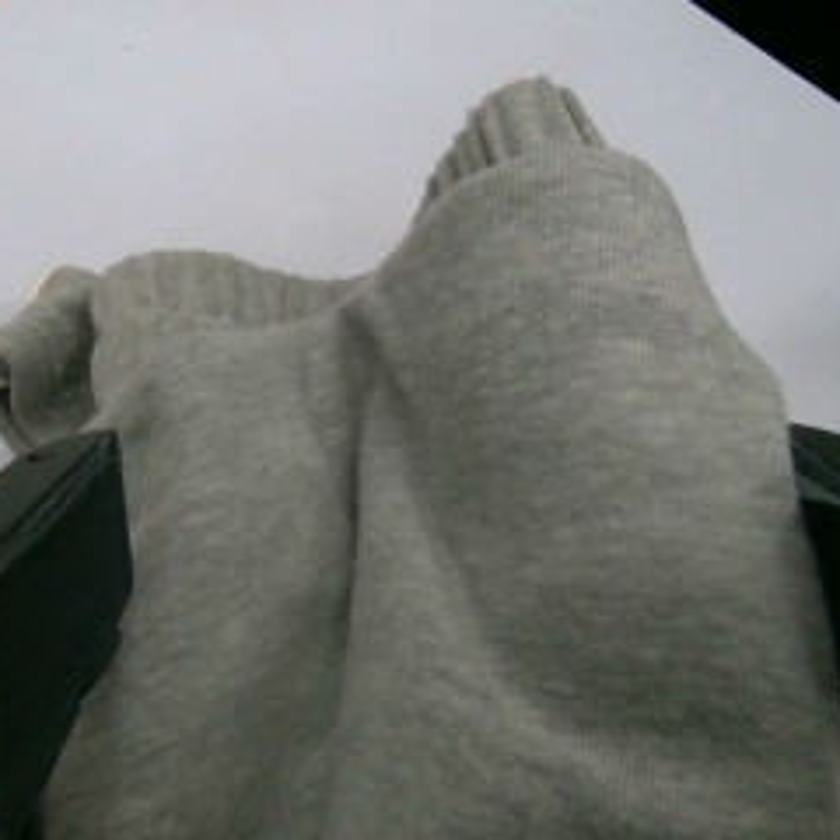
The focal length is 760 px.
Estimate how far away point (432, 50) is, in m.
0.314
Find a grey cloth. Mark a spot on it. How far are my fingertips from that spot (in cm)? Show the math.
Where the fingertips would meet: at (430, 463), depth ~ 11.2 cm
Grey cloth: at (477, 631), depth ~ 7.5 cm
Forward = object depth - fingertip depth = 7.5 - 11.2 = -3.7 cm
Right of the fingertips ~ 0.1 cm
Down from the fingertips ~ 1.5 cm
Straight-line distance = sqrt(forward**2 + right**2 + down**2) = sqrt((-3.7)**2 + 0.1**2 + 1.5**2) = 4.0 cm
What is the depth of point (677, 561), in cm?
6.9
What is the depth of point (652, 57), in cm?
34.9
